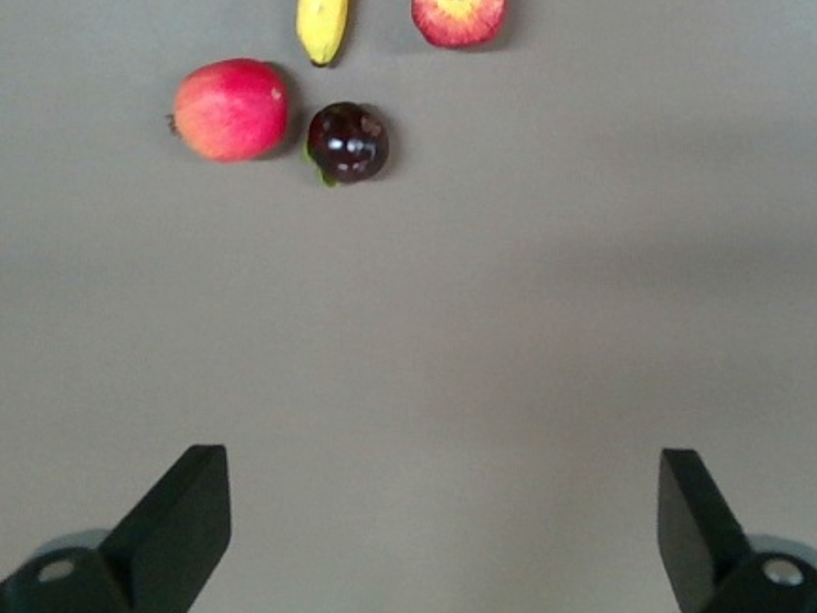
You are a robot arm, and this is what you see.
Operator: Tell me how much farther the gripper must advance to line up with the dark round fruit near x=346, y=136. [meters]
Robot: About 0.369 m along the axis.
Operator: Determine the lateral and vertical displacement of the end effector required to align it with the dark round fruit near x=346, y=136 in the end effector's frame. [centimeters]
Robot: It's 9.3 cm left and 8.3 cm up.
